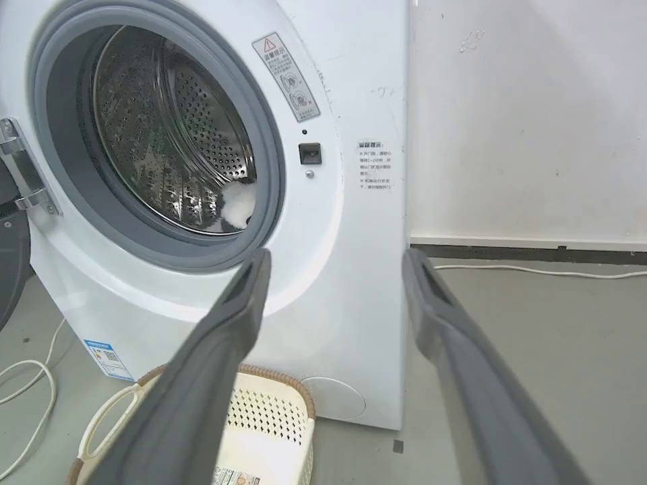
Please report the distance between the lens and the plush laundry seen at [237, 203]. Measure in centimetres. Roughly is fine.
60

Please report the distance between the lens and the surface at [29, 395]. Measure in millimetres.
705

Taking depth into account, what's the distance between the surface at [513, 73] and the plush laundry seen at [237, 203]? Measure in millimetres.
625

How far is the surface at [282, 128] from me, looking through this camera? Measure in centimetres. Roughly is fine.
33

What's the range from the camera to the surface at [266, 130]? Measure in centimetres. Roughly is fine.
33

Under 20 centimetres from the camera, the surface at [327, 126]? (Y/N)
N.

